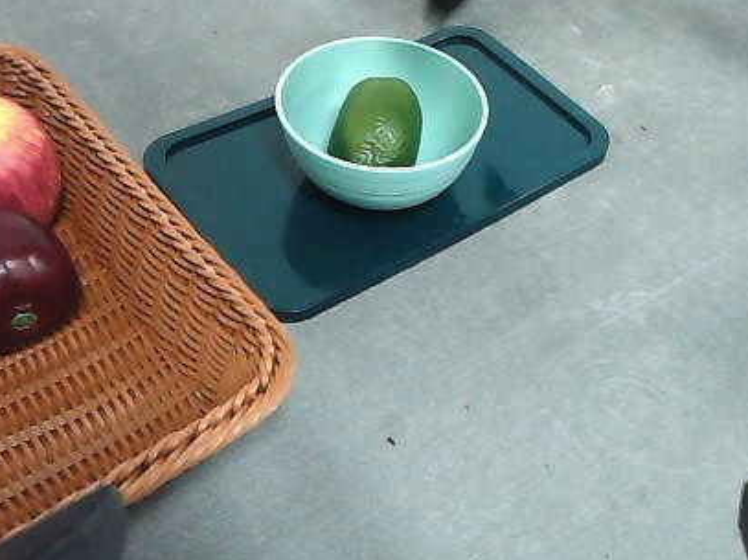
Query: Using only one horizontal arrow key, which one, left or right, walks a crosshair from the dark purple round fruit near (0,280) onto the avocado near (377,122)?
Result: Right
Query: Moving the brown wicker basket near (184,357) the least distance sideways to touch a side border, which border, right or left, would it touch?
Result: Left
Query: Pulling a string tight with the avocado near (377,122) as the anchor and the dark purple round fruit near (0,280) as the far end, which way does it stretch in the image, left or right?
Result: Left
